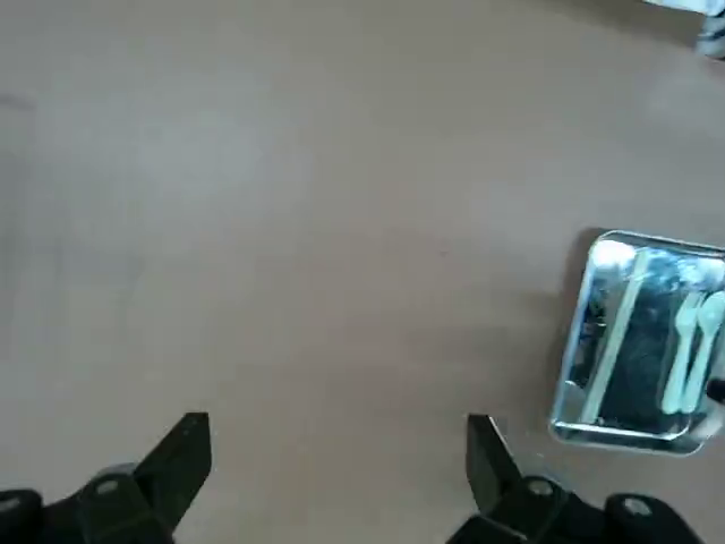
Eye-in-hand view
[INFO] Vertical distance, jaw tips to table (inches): 14.3
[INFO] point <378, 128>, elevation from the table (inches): 0.0
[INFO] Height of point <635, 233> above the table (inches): 0.6
